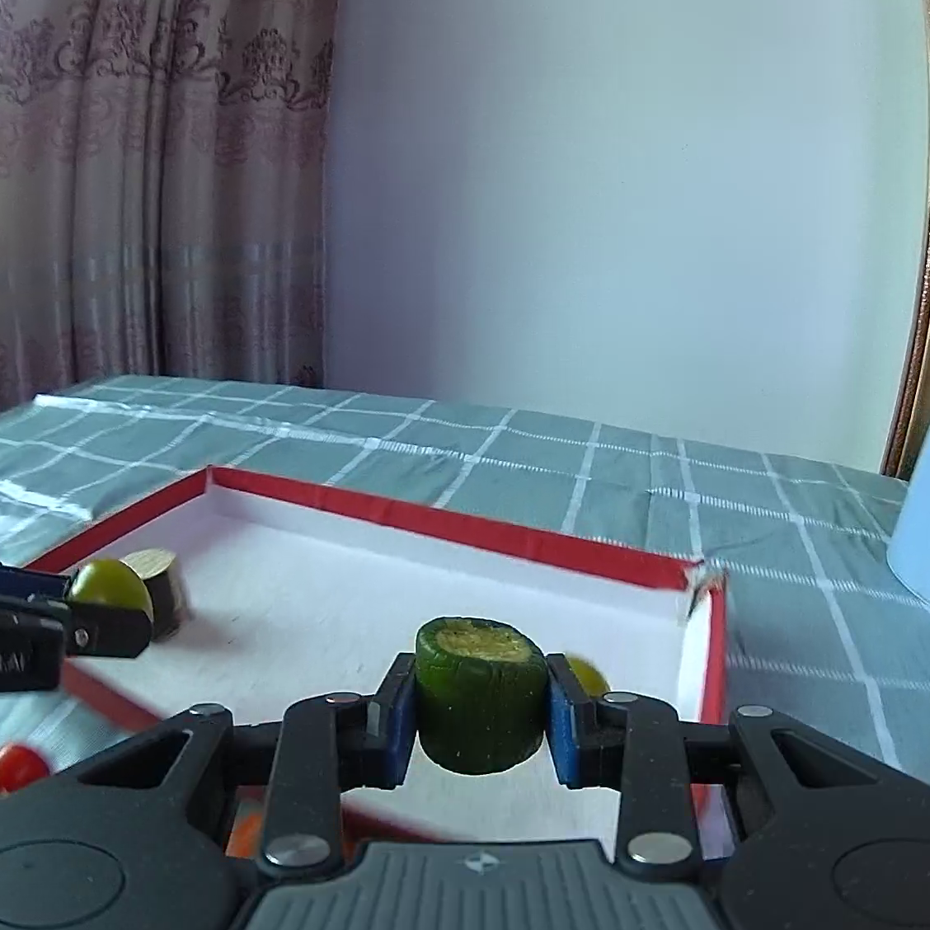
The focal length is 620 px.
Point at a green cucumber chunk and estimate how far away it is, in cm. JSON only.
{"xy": [480, 694], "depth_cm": 12.1}
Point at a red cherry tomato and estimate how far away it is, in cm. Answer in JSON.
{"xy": [18, 767], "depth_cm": 16.8}
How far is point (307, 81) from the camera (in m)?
1.115
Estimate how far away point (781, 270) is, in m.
0.889
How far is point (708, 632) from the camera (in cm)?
27.0
